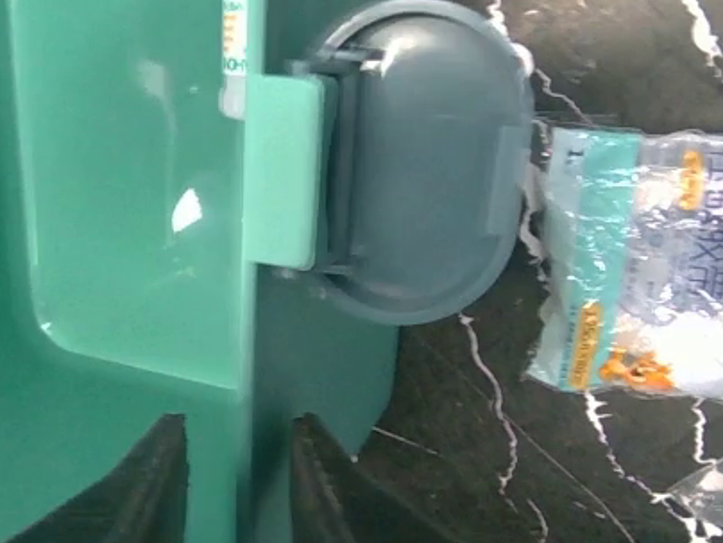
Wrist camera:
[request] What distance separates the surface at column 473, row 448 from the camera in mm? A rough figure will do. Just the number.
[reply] 251
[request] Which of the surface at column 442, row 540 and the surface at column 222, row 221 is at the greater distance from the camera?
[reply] surface at column 222, row 221
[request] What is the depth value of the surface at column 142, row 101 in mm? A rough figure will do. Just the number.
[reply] 252
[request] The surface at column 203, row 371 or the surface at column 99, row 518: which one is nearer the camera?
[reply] surface at column 99, row 518
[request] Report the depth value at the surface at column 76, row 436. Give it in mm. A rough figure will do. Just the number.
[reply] 235
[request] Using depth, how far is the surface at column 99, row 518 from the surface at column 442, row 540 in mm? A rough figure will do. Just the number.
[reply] 41
